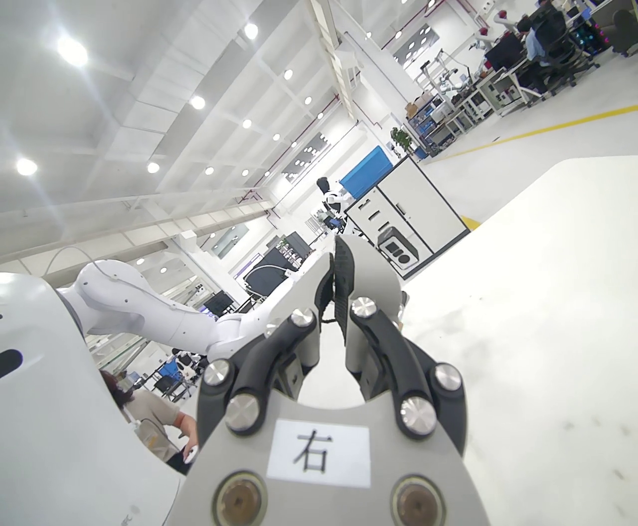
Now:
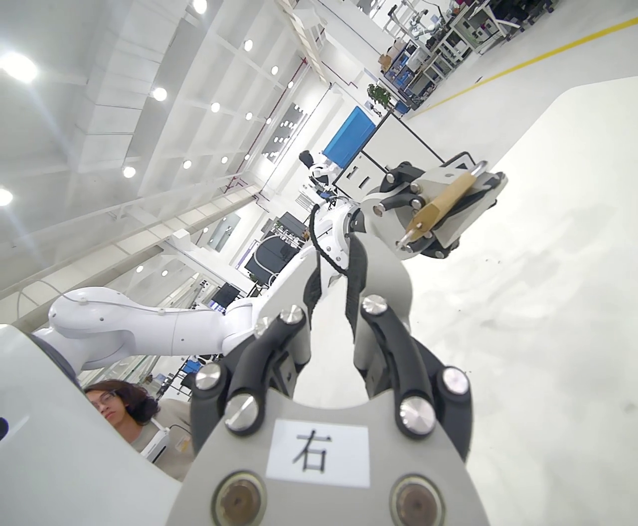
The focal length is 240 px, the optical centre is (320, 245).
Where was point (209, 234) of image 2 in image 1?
[215, 240]
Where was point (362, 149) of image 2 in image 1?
[376, 185]
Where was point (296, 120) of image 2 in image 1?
[320, 148]
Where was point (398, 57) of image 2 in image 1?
[424, 107]
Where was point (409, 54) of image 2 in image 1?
[435, 106]
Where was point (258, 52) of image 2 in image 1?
[296, 82]
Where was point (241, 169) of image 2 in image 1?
[259, 183]
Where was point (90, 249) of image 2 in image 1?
[98, 232]
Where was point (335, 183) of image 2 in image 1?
[346, 212]
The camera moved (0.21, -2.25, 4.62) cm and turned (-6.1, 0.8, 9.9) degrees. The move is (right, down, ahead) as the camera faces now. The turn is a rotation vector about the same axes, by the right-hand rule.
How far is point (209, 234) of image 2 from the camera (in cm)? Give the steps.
In image 1: (215, 240)
Lens distortion: small
Corrected for the turn = (215, 240) rotated by (6.1, -0.8, -9.9) degrees = (209, 233)
Shift in y = 233 - 234 = -1 px, too small to triangulate
Depth: about 580.7 cm
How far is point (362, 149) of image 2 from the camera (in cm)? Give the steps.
In image 1: (376, 185)
Lens distortion: small
Corrected for the turn = (376, 185) rotated by (6.1, -0.8, -9.9) degrees = (361, 148)
Shift in x = 361 - 362 = -1 px, too small to triangulate
Depth: about 161.5 cm
